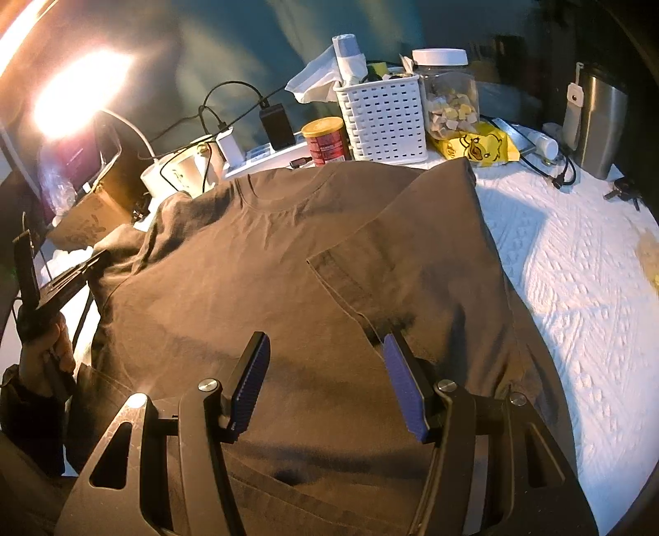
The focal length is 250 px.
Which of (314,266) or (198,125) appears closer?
(314,266)

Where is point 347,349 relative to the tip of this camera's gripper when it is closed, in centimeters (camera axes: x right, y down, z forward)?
(1.4, 2.0, 4.2)

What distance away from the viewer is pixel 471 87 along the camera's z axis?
0.197 m

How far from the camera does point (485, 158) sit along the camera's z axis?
23.4cm

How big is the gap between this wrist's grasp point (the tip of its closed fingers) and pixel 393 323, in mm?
61

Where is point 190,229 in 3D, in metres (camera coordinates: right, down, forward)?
(-0.184, -0.052, 0.309)

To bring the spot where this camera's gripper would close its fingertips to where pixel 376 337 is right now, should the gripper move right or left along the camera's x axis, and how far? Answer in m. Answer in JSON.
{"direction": "right", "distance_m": 0.034}

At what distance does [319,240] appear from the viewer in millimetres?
244

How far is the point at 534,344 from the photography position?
12.0cm

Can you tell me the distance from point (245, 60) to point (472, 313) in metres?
0.417

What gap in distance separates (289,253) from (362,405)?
0.155 m

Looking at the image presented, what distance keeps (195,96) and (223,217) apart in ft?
0.796

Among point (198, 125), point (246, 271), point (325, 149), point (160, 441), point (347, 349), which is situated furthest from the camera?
point (198, 125)

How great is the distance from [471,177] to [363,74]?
0.193 m

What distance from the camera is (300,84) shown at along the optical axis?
0.272 metres

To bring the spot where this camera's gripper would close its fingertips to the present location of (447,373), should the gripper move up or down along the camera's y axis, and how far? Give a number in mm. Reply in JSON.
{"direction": "down", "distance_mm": 29}

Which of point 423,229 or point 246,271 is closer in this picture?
point 423,229

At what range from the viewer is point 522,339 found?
0.126 meters

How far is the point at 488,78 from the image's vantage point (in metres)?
0.326

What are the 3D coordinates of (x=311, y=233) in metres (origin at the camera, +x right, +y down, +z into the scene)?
(-0.015, -0.035, 0.253)

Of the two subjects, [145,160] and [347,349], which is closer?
[347,349]

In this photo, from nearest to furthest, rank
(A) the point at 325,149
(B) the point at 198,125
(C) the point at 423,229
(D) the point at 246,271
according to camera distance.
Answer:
(C) the point at 423,229 < (D) the point at 246,271 < (A) the point at 325,149 < (B) the point at 198,125

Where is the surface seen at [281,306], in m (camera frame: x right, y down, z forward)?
(-0.038, 0.032, 0.210)

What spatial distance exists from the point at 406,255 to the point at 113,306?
0.363 meters

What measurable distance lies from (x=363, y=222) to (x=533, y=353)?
0.185 m

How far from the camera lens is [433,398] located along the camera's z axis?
0.217 ft

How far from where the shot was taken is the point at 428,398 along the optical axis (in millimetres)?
66
